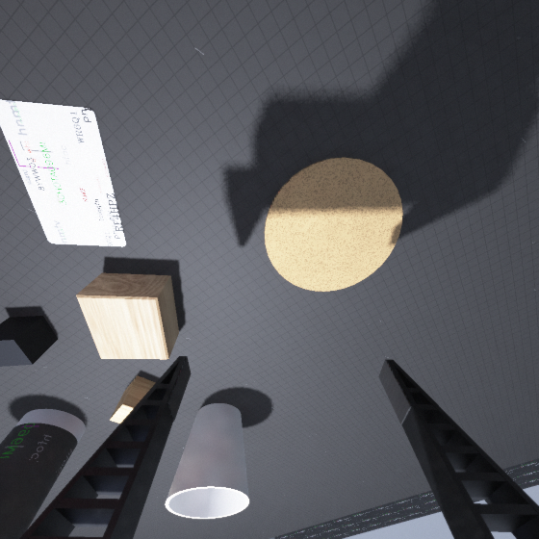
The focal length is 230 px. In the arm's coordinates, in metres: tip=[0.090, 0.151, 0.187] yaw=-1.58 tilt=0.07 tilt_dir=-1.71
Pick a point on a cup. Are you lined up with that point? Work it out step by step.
Cup: pixel (212, 467)
Spot straight below the gripper: (273, 279)
Offset right in the picture ≈ -0.057 m
Offset up in the picture ≈ -0.164 m
Picture right, in the arm's axes = (cos(yaw), sin(yaw)) = (cos(-1.58), sin(-1.58)) = (-0.009, -1.000)
Picture up, in the arm's axes = (-sin(yaw), cos(yaw)) = (1.000, -0.009)
Move = offset right × picture right + offset up × picture up = -0.057 × (-0.009, -1.000) + (-0.164) × (1.000, -0.009) = (-0.163, 0.058) m
Goal = tip + move = (0.090, 0.151) + (-0.163, 0.058) = (-0.073, 0.209) m
Length of the move = √((-0.163)² + 0.058²) = 0.173 m
Lined up (within 0.02 m)? 0.173 ≥ 0.02, so no
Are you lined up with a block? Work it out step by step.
Block: pixel (131, 315)
Spot straight below the gripper: (273, 279)
Offset right in the picture ≈ -0.104 m
Offset up in the picture ≈ -0.008 m
Picture right, in the arm's axes = (cos(yaw), sin(yaw)) = (cos(-1.58), sin(-1.58)) = (-0.009, -1.000)
Picture up, in the arm's axes = (-sin(yaw), cos(yaw)) = (1.000, -0.009)
Move = offset right × picture right + offset up × picture up = -0.104 × (-0.009, -1.000) + (-0.008) × (1.000, -0.009) = (-0.007, 0.104) m
Goal = tip + move = (0.090, 0.151) + (-0.007, 0.104) = (0.083, 0.255) m
Length of the move = √((-0.007)² + 0.104²) = 0.104 m
Lined up (within 0.02 m)? 0.104 ≥ 0.02, so no
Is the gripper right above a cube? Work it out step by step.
Cube: pixel (24, 340)
Spot straight below the gripper: (273, 279)
Offset right in the picture ≈ -0.200 m
Offset up in the picture ≈ -0.039 m
Picture right, in the arm's axes = (cos(yaw), sin(yaw)) = (cos(-1.58), sin(-1.58)) = (-0.009, -1.000)
Picture up, in the arm's axes = (-sin(yaw), cos(yaw)) = (1.000, -0.009)
Move = offset right × picture right + offset up × picture up = -0.200 × (-0.009, -1.000) + (-0.039) × (1.000, -0.009) = (-0.037, 0.200) m
Goal = tip + move = (0.090, 0.151) + (-0.037, 0.200) = (0.053, 0.351) m
Length of the move = √((-0.037)² + 0.200²) = 0.203 m
Lined up (within 0.02 m)? 0.203 ≥ 0.02, so no
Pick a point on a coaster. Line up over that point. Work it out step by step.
Coaster: pixel (333, 224)
Spot straight below the gripper: (273, 279)
Offset right in the picture ≈ 0.044 m
Offset up in the picture ≈ 0.049 m
Picture right, in the arm's axes = (cos(yaw), sin(yaw)) = (cos(-1.58), sin(-1.58)) = (-0.009, -1.000)
Picture up, in the arm's axes = (-sin(yaw), cos(yaw)) = (1.000, -0.009)
Move = offset right × picture right + offset up × picture up = 0.044 × (-0.009, -1.000) + 0.049 × (1.000, -0.009) = (0.049, -0.044) m
Goal = tip + move = (0.090, 0.151) + (0.049, -0.044) = (0.139, 0.107) m
Length of the move = √(0.049² + (-0.044)²) = 0.066 m
Lined up before the move (within 0.02 m)? 0.066 ≥ 0.02, so no
